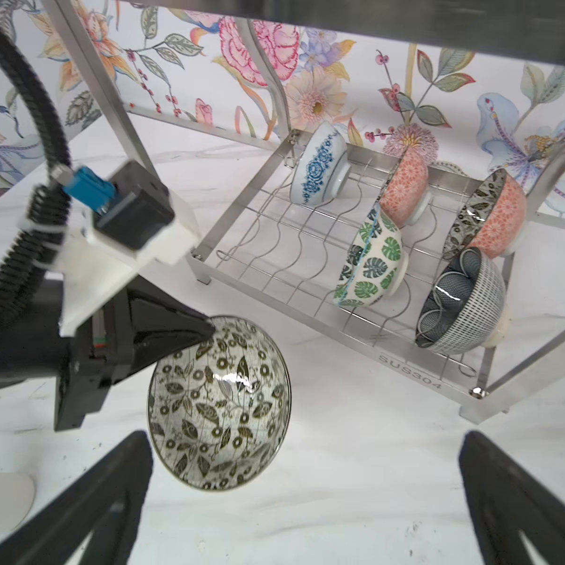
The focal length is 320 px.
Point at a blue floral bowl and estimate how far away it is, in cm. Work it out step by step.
Pixel: (322, 169)
Edge pixels: (300, 157), (345, 180)
Span in the image = sqrt((345 - 300)^2 + (180 - 157)^2) = 51 px
Actual span: about 6.9 cm
Distance = focal length * actual span / span in the image = 320 * 6.9 / 51 = 43.3 cm
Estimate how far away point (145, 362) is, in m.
0.23
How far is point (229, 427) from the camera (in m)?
0.28
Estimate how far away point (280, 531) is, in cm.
30.7
